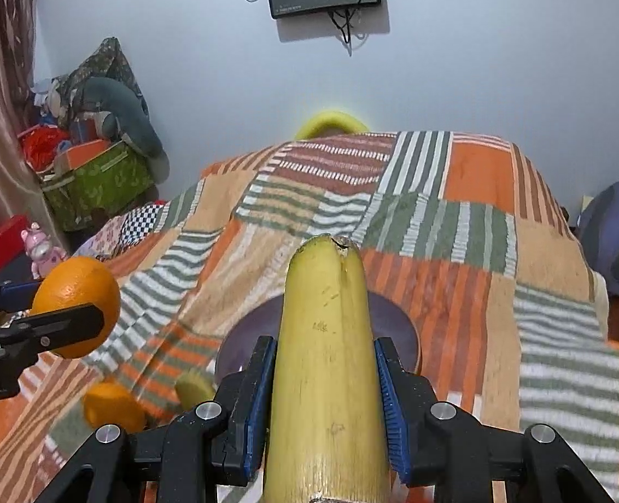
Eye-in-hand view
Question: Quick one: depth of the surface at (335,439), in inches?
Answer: The depth of the surface at (335,439) is 2.8 inches.

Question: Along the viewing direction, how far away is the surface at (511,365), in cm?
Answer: Seen from the camera, the surface at (511,365) lies at a depth of 25.2 centimeters.

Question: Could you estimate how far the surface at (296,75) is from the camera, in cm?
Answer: In camera coordinates, the surface at (296,75) has a depth of 118.8 centimeters.

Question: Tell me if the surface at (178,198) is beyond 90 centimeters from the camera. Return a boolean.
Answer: False

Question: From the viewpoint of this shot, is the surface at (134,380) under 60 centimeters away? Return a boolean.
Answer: True

